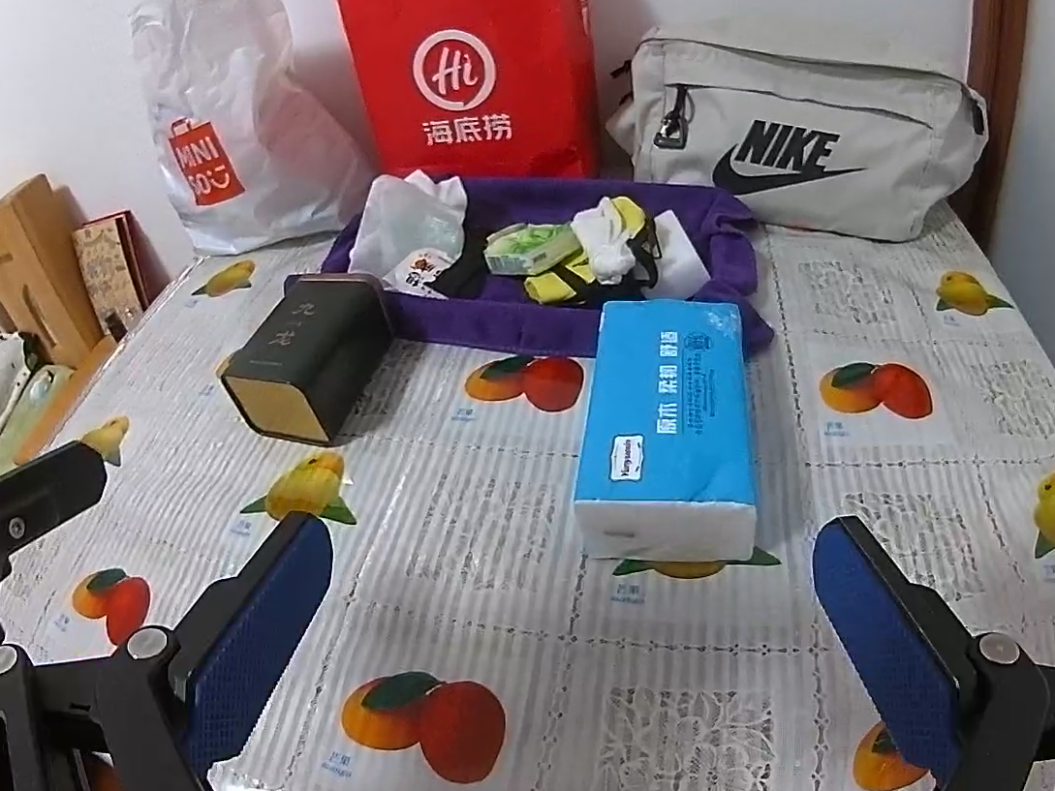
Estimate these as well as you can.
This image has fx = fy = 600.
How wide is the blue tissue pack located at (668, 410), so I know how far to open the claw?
Approx. 0.087 meters
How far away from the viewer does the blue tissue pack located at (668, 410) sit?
Approx. 0.304 meters
